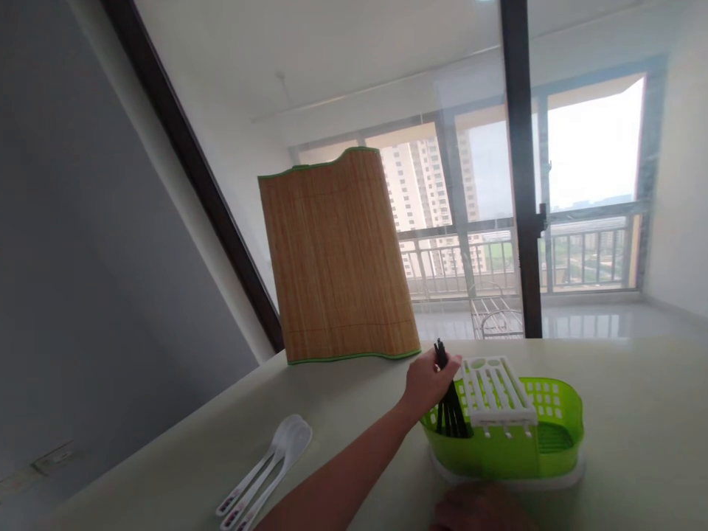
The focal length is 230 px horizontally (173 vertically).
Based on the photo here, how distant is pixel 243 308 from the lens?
3.948 feet

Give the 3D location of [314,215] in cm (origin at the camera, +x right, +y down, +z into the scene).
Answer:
(-11.5, -20.9, 80.5)

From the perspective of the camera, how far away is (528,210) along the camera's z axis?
0.594m

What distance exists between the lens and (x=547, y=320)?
2.181m

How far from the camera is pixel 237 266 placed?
3.903 ft

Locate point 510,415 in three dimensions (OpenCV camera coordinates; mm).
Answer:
(178, 233, 224)

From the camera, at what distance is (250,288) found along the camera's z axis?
1.209 m

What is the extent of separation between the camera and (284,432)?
1.621ft

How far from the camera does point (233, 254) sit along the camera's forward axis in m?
1.179

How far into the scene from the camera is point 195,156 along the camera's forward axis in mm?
1058

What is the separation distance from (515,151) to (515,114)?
0.114m

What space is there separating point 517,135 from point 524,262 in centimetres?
47.2

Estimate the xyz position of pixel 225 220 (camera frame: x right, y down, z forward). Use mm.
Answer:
(-501, -243, 1140)

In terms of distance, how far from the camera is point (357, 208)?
2.402 feet

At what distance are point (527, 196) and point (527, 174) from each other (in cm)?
7.8
